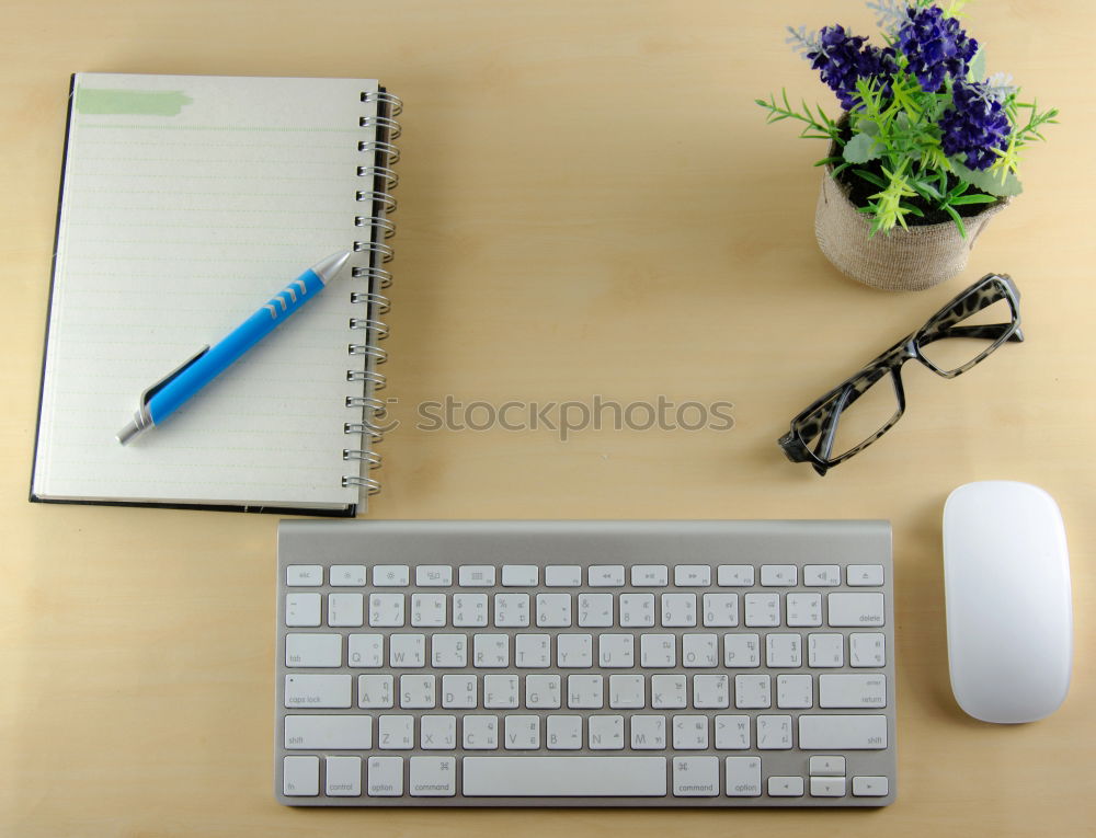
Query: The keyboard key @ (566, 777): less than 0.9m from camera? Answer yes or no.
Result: Yes
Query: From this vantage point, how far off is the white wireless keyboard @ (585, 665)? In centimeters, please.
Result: Around 56.2cm
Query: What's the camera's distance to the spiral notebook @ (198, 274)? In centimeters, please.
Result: Around 58.6cm
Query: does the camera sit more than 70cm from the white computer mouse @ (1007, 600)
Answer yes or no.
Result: No
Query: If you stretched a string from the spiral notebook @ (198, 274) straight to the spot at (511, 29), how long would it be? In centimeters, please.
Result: Around 19.6cm
